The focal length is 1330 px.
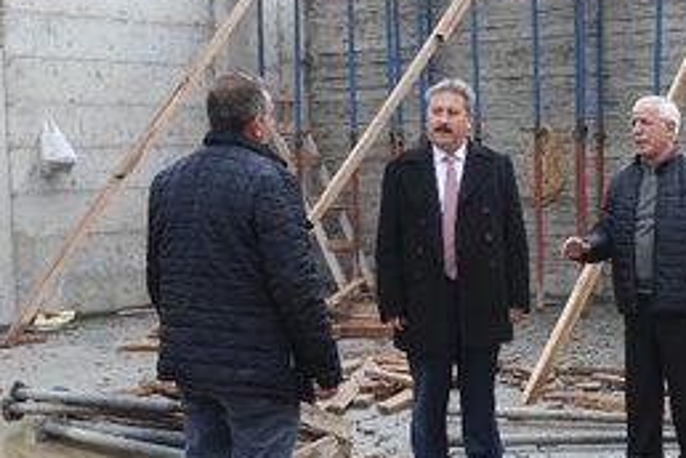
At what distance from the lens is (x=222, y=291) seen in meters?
3.59

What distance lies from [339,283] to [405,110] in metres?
1.80

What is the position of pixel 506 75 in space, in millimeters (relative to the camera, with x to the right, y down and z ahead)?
(1430, -1334, 11544)

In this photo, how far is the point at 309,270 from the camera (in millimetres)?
3610

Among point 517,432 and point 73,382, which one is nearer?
point 517,432

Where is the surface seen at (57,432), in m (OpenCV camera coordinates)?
(-1.43, 1.02, 6.74)

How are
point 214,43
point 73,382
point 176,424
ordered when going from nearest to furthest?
point 176,424 → point 73,382 → point 214,43

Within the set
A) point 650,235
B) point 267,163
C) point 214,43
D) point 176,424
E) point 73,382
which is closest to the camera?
point 267,163

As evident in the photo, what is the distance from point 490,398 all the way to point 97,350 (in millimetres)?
5152

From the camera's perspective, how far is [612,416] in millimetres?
6470

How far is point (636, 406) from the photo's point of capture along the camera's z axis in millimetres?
5016

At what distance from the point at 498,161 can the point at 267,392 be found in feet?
6.14

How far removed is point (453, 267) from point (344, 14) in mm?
8076

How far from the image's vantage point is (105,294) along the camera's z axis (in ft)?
38.5

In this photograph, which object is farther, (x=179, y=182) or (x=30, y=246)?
(x=30, y=246)

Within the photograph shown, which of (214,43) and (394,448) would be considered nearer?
(394,448)

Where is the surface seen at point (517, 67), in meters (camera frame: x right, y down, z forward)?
(1.51, -1.40, 11.48)

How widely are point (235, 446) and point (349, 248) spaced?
27.9 ft

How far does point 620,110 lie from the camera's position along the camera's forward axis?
10.9 meters

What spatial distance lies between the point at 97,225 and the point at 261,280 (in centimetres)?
822

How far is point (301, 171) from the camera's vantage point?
12.8 m

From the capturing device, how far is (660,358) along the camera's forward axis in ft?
16.3

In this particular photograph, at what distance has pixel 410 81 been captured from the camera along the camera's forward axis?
9.83 metres
